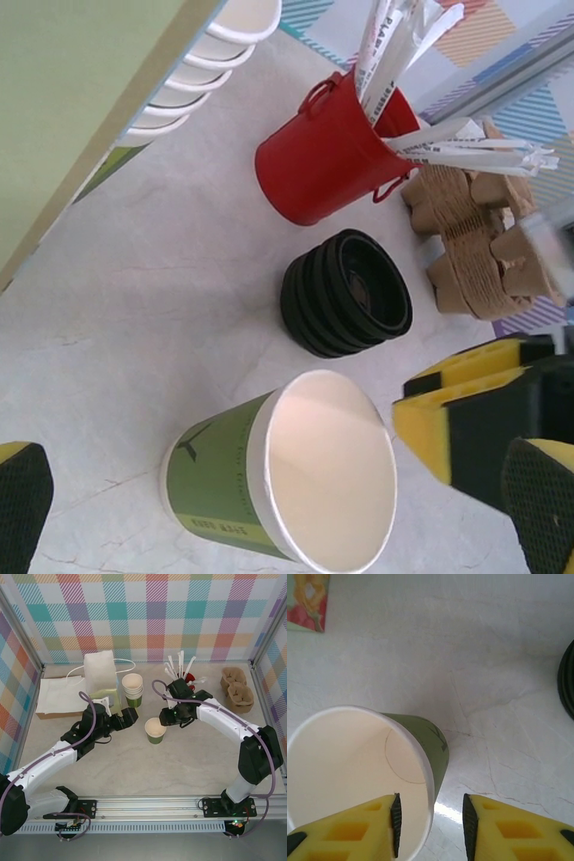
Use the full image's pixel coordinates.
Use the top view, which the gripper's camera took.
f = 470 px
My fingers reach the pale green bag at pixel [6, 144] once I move 4.3 cm to the left, 6.1 cm up and 0.8 cm forward.
